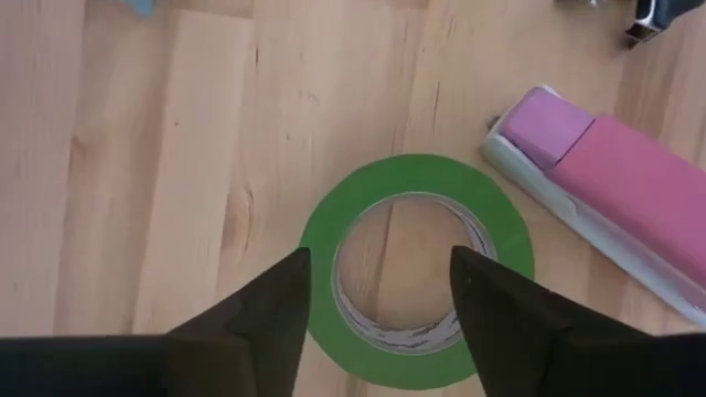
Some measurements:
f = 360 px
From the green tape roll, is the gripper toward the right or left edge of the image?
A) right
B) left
B) left

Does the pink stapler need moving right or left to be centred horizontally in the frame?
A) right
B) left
B) left

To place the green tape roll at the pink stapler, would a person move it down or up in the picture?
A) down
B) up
B) up

